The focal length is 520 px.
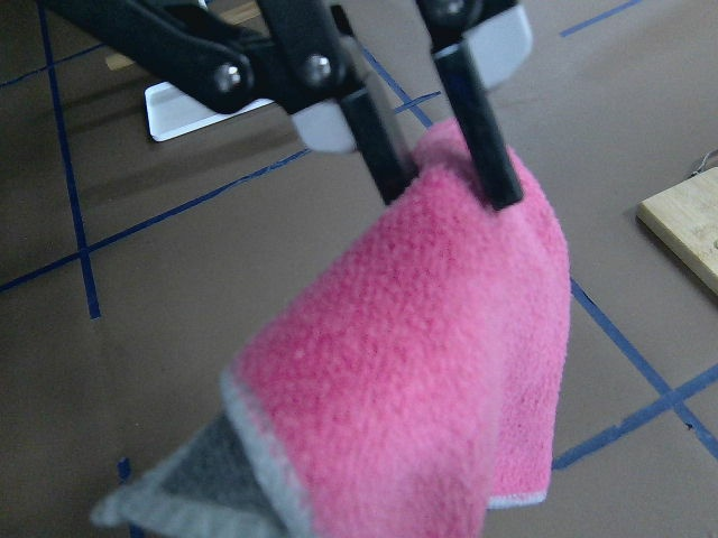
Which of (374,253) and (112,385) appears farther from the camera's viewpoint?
(112,385)

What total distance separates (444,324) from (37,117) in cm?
79.0

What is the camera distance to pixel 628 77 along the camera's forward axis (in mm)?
567

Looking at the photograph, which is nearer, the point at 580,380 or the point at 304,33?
the point at 304,33

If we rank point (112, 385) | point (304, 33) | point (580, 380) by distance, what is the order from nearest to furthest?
point (304, 33) < point (580, 380) < point (112, 385)

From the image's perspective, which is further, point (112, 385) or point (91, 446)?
point (112, 385)

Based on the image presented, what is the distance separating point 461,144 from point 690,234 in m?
0.390

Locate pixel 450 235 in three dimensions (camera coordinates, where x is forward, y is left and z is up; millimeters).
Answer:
(117, -20, 7)

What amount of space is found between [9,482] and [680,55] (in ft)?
2.558

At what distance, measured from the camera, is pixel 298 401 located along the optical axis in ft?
0.320

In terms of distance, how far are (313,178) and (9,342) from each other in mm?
342

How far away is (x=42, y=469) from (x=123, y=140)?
1.303 feet

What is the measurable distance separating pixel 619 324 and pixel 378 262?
0.364m

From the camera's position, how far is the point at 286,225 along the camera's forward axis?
52.9 cm

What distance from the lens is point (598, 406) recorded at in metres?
0.380

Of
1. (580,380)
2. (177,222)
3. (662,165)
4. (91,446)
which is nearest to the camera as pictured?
(580,380)

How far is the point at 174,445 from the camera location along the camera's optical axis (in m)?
0.419

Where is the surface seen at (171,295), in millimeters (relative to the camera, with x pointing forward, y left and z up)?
(504, 184, -27)

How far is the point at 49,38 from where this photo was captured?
82.8 cm

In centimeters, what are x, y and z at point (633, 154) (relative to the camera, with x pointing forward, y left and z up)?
(50.8, -26.7, 11.1)

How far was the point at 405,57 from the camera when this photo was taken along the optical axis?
2.140 ft

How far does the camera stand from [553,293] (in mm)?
142

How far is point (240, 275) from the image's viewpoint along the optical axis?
50.3 cm
